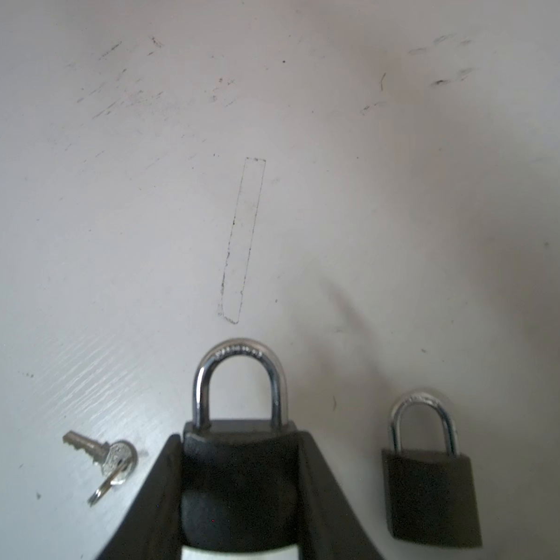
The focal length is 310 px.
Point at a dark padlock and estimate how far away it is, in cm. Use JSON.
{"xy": [430, 488], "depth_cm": 12.2}
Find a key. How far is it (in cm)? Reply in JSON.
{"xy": [106, 453], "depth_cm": 15.2}
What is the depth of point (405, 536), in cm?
12.0
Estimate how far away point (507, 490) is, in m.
0.128
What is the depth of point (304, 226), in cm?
16.8
